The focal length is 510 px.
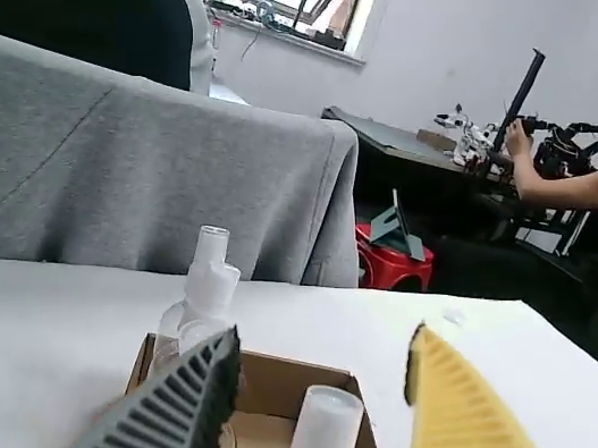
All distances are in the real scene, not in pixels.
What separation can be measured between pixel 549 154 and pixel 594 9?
1.161 metres

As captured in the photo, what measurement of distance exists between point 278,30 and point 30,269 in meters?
1.911

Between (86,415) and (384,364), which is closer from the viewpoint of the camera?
(86,415)

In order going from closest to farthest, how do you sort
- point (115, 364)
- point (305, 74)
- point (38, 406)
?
point (38, 406) < point (115, 364) < point (305, 74)

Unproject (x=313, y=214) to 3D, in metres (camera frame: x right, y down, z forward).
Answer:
(0.016, -0.010, 0.570)

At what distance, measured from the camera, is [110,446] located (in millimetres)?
81

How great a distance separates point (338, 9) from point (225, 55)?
566 mm

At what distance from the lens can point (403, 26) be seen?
233.7 centimetres

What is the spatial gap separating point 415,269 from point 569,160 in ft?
2.333

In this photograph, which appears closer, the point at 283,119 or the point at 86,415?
the point at 86,415

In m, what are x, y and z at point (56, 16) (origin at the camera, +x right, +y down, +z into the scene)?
(-0.334, -0.285, 0.700)

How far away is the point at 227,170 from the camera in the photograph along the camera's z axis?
48.8cm

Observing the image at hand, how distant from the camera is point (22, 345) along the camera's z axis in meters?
0.375

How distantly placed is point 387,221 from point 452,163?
48.4 centimetres

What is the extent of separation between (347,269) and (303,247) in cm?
7.6

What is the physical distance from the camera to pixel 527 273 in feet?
5.646

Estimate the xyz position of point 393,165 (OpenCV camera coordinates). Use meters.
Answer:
(0.388, -0.243, 2.133)

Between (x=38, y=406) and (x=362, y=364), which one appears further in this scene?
(x=362, y=364)

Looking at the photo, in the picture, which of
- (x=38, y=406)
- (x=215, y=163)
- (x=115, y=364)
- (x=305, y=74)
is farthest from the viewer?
(x=305, y=74)

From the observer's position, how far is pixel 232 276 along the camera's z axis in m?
0.272

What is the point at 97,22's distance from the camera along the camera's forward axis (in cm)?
72.3

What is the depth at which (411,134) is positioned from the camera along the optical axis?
249.0 centimetres

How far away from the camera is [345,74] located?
92.00 inches
